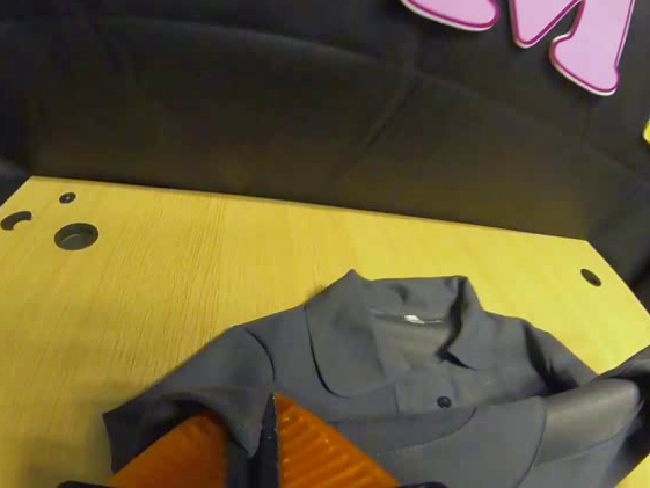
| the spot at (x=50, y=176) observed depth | 442 mm. |
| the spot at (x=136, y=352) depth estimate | 277 mm. |
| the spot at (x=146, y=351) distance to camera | 282 mm. |
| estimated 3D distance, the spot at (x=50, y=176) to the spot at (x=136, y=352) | 378 mm. |
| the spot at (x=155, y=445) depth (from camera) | 88 mm. |
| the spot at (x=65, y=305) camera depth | 291 mm. |
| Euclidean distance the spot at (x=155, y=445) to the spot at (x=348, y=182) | 463 mm. |
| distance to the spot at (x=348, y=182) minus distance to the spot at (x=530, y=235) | -140 mm. |
